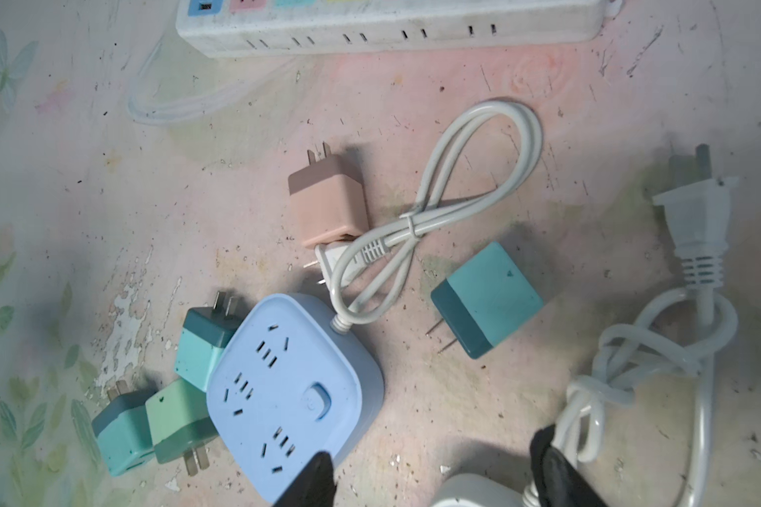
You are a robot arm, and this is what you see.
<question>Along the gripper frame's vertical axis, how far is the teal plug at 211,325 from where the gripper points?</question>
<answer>4.5 cm down.</answer>
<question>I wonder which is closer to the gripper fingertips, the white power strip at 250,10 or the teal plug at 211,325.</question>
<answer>The teal plug.</answer>
